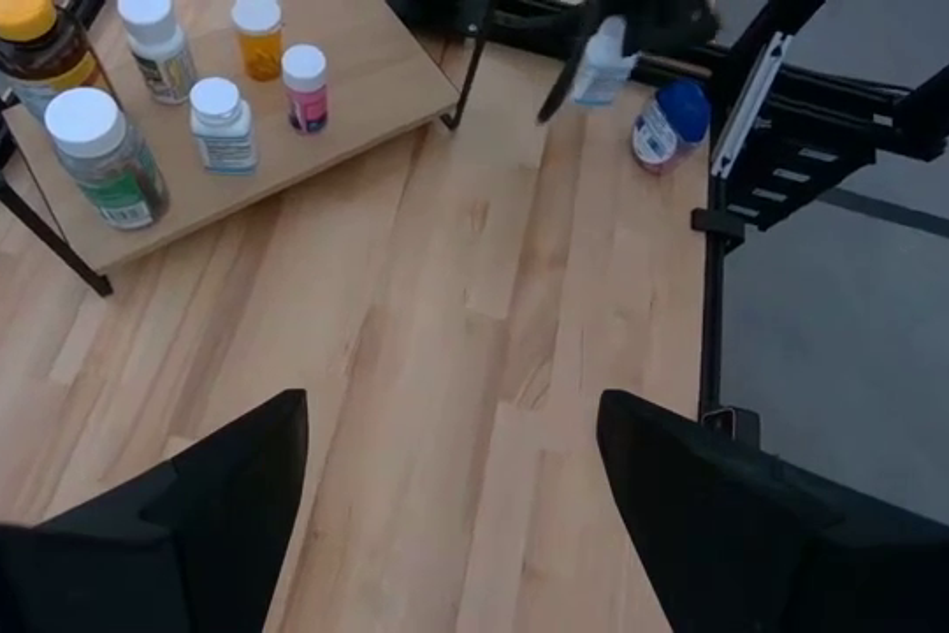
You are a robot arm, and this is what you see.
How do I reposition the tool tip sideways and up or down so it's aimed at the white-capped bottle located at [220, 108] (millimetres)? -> 165mm left; 62mm up
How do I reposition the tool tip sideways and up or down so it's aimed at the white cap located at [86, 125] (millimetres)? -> 241mm left; 50mm up
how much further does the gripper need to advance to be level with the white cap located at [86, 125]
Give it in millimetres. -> 328mm
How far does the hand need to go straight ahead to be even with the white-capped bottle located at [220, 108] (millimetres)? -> 393mm
